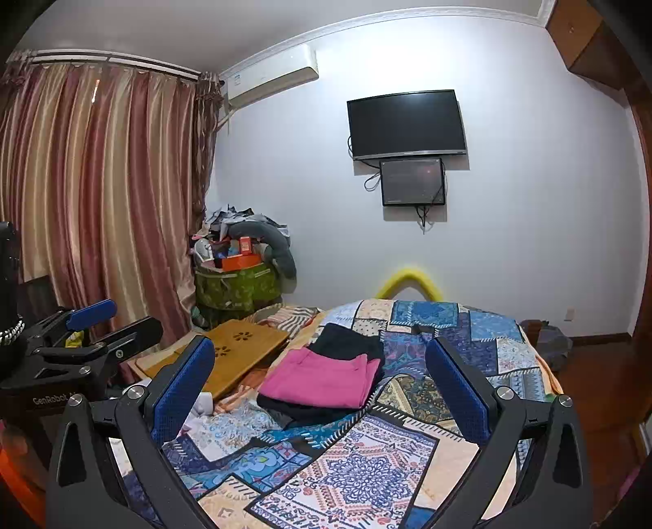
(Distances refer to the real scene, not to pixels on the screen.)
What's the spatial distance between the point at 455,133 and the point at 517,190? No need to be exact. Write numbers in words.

Fifty-three centimetres.

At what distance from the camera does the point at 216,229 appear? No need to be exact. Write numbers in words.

One hundred ninety-six centimetres.

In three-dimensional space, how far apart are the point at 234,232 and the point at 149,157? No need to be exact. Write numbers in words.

Ninety-five centimetres.

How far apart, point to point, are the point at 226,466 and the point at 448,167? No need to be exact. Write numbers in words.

One hundred seventy-three centimetres.

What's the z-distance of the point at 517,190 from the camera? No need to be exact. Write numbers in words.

One hundred fifteen centimetres.

